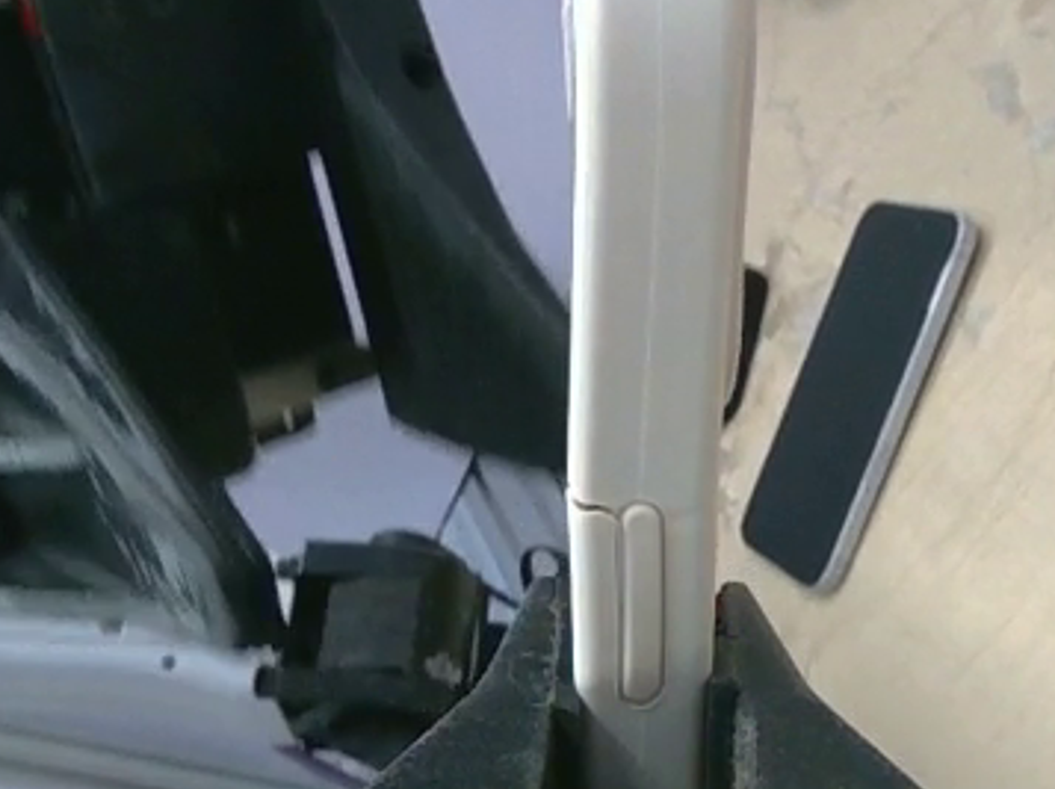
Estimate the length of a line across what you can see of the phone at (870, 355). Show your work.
True size ~ 14.4 cm
Edge pixels: (784, 571), (929, 209)
Size in pixels = sqrt((929 - 784)**2 + (571 - 209)**2) = 390 px
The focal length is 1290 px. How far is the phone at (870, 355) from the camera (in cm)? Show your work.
Distance = focal length * true size / size in pixels = 1290 * 14.4 / 390 = 47.6 cm
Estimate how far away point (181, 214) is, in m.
0.217
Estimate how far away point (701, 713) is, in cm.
10.6
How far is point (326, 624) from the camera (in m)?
0.485
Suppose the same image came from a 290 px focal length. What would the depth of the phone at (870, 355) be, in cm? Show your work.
Distance = focal length * true size / size in pixels = 290 * 14.4 / 390 = 10.7 cm
